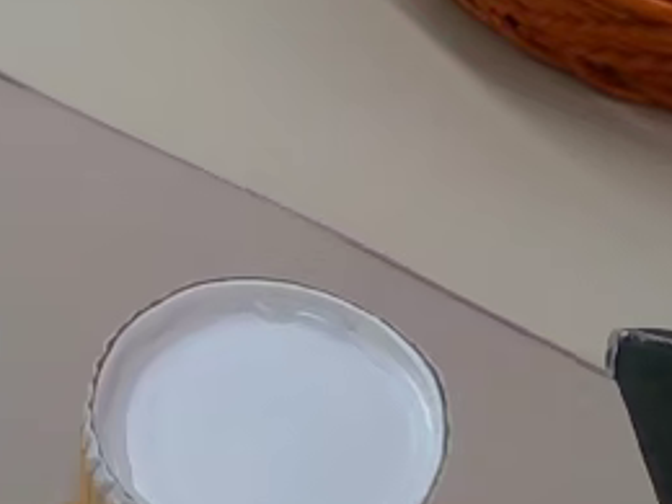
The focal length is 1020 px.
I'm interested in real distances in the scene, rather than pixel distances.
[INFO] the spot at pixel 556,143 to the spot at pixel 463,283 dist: 3 in
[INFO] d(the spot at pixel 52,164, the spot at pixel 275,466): 7 in
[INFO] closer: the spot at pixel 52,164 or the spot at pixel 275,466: The spot at pixel 275,466
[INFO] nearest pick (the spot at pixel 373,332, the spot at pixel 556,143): The spot at pixel 373,332
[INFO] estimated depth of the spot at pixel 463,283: 12 in
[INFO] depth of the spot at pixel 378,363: 6 in
